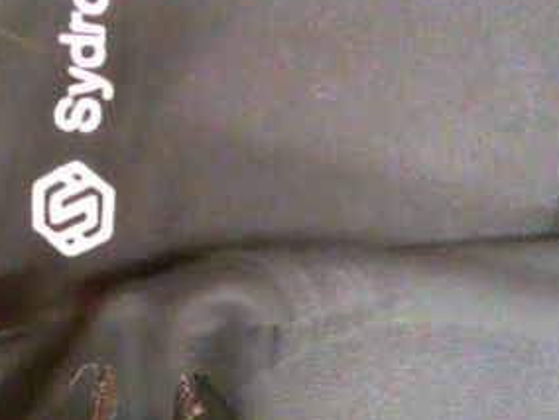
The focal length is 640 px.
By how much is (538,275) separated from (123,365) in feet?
0.390

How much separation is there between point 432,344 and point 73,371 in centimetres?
10.0

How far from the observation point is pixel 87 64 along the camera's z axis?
0.161 m

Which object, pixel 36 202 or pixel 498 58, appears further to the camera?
pixel 498 58

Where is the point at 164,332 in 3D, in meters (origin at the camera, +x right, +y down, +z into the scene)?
(-0.031, 0.033, 0.170)

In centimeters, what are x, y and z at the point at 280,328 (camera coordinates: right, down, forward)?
(-0.1, 3.2, 18.1)

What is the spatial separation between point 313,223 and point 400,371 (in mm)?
50

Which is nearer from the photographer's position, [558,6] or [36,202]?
[36,202]

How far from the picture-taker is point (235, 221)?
0.176 meters

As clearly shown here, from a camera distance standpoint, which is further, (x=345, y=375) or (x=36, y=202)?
(x=345, y=375)

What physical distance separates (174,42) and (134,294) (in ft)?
0.223

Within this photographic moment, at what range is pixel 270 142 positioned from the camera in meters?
0.175

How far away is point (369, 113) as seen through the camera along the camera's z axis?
0.180 metres

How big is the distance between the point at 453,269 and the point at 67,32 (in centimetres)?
12.4

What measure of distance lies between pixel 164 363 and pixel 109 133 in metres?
0.064

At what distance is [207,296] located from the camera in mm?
172

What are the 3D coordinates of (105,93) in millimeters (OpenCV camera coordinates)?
(-46, -31, 163)

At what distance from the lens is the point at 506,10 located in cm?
18.5

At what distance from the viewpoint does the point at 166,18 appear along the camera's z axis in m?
0.164

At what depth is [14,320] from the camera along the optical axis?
16.5 cm

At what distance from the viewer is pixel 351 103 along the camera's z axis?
0.179m
